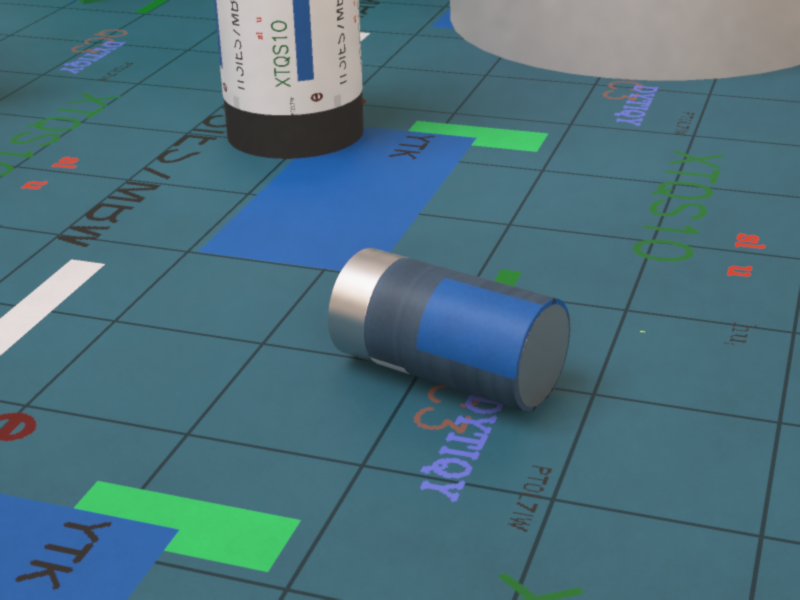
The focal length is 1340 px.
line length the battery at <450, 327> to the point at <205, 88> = 234 millimetres
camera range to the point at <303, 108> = 426 millimetres
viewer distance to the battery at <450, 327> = 293 millimetres
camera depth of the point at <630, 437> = 290 millimetres
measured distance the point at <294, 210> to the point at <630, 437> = 146 millimetres
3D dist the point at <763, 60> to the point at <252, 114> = 193 millimetres
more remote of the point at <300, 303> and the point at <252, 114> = The point at <252, 114>
